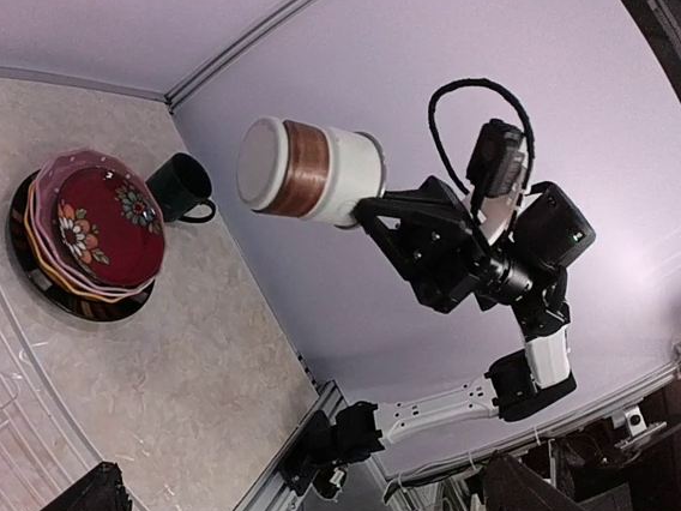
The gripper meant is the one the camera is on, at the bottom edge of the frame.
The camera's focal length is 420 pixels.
With respect to the gripper tips, the lateral displacement of the dish rack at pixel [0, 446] is 28.0 centimeters left.
Counting only the direction the gripper points, the dish rack is ahead of the jaw tips by 14.4 centimeters.
